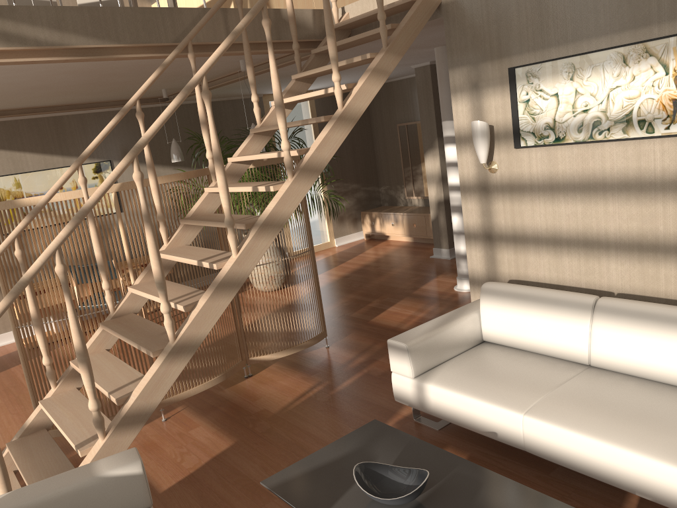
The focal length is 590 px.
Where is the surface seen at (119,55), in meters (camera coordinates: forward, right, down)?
(3.64, -1.36, -1.23)

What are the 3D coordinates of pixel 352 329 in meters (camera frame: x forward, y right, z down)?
(5.32, 0.12, 0.69)

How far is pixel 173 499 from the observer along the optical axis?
3.11 m

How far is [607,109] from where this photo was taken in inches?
125

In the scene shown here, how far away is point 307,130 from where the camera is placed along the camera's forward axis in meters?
8.77

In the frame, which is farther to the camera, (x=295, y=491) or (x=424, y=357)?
(x=424, y=357)

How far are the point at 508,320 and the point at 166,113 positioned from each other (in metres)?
2.19

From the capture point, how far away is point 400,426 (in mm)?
3518

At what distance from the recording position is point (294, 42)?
4285 millimetres

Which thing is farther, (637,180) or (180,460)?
(180,460)

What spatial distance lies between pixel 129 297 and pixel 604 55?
307 cm

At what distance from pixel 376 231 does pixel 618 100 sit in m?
6.14

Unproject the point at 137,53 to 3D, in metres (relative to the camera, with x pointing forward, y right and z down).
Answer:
(3.76, -1.29, -1.28)

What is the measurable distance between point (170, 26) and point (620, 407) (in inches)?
135

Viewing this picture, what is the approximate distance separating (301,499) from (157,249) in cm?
131

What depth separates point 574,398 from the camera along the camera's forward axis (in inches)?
108

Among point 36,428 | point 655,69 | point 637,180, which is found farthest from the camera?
point 36,428

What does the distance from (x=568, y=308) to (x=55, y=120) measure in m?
5.91

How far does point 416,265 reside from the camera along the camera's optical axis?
7.31 meters

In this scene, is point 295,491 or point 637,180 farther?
point 637,180

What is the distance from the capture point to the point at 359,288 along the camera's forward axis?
6.64m

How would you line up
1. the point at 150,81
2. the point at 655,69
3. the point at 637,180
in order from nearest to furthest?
the point at 655,69 → the point at 637,180 → the point at 150,81

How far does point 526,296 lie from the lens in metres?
3.35
